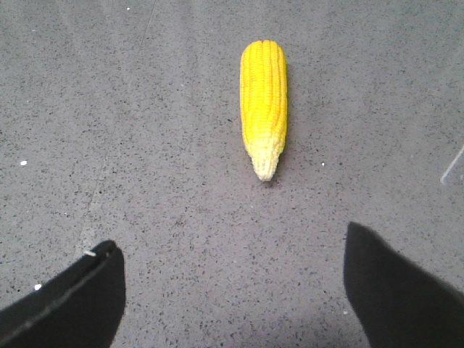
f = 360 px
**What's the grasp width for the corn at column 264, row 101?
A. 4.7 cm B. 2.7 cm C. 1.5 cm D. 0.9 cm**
A

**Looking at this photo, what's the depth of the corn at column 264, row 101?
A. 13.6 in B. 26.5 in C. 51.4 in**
A

